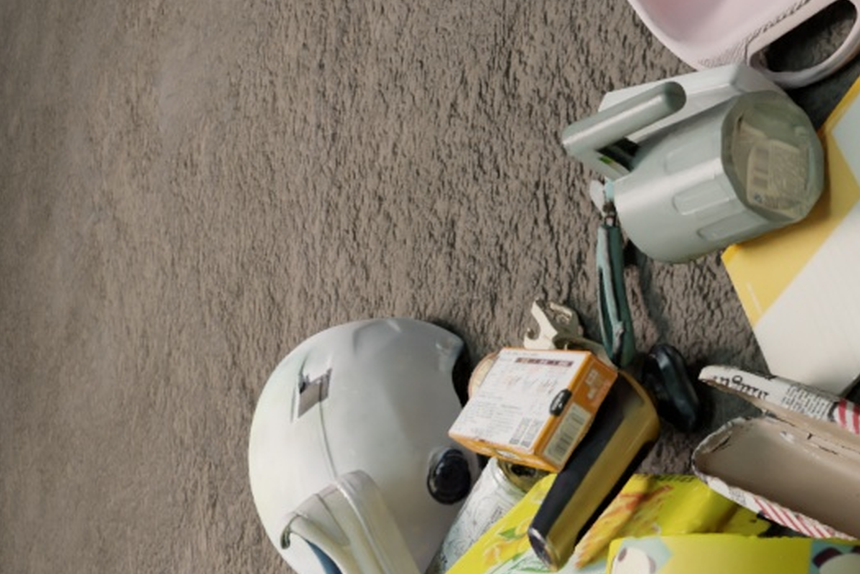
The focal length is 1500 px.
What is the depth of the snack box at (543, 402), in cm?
99.3
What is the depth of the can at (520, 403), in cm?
109.4
